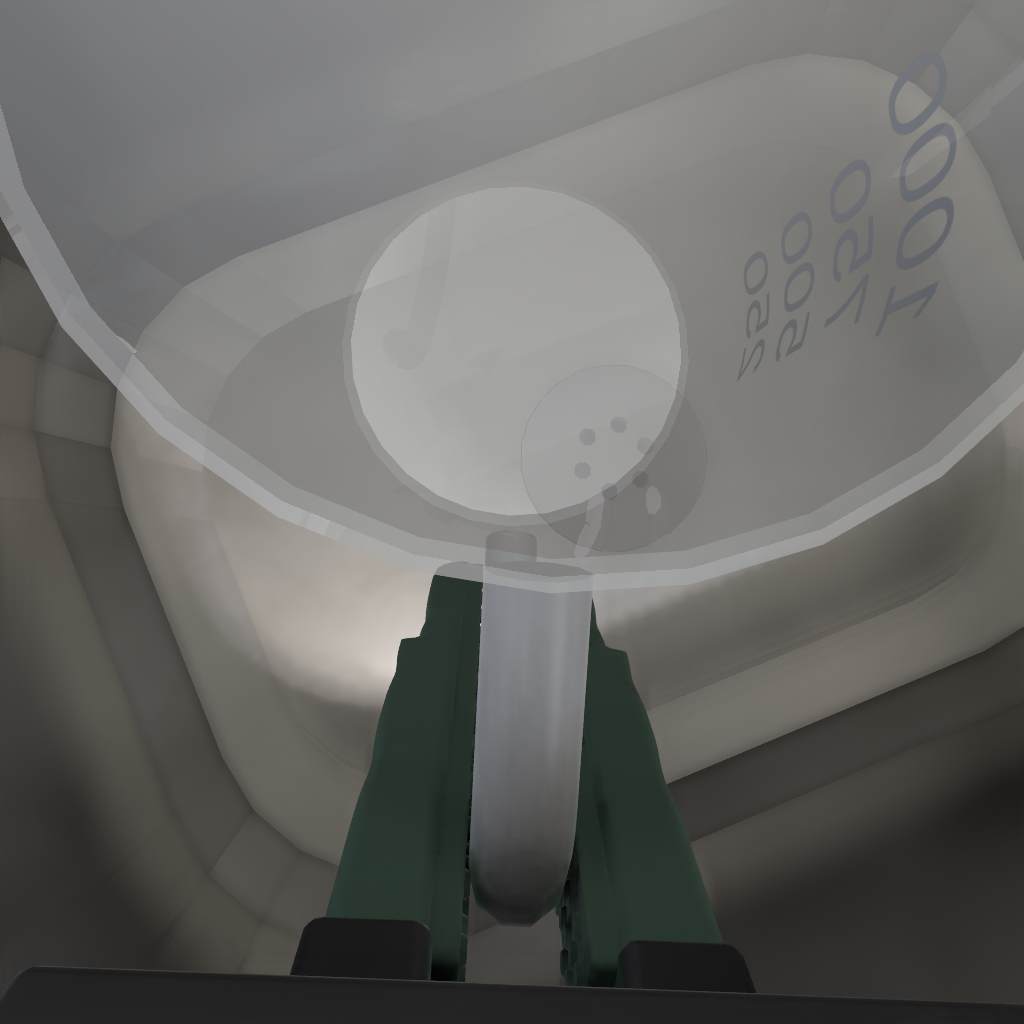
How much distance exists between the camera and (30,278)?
219mm

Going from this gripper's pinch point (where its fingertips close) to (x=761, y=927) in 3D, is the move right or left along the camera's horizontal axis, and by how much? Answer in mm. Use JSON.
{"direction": "right", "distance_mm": 68}

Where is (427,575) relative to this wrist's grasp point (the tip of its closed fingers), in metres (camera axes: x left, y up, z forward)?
(0.031, -0.004, 0.101)

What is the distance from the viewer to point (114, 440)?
0.849 feet

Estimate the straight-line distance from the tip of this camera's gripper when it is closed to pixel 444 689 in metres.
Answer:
0.06

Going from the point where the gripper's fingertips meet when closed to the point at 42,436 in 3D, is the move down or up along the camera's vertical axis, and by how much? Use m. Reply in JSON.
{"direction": "up", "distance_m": 0.046}

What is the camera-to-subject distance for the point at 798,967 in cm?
17.4

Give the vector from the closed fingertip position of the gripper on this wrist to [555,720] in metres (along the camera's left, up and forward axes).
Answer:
(-0.005, -0.001, -0.093)

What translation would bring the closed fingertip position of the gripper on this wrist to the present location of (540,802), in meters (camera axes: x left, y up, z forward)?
(-0.004, -0.010, -0.093)

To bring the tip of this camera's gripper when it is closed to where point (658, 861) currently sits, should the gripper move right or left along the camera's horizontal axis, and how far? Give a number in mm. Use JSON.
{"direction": "right", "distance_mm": 18}

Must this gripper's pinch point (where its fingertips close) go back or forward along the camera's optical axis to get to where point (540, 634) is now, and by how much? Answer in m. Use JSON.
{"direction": "back", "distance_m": 0.095}

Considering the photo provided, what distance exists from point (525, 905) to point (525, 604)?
0.04m

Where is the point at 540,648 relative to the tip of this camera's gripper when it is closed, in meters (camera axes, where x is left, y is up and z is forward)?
(-0.004, 0.006, -0.094)

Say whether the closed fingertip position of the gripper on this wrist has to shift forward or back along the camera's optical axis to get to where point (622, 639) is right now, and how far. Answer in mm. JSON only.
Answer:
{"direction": "forward", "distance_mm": 103}

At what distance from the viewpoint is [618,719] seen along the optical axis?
10.7cm

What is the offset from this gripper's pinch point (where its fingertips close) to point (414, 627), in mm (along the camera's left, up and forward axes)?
(36, -23, 100)

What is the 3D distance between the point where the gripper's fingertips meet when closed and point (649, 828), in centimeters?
8.5

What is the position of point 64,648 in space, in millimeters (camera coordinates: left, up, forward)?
(136, -42, 215)
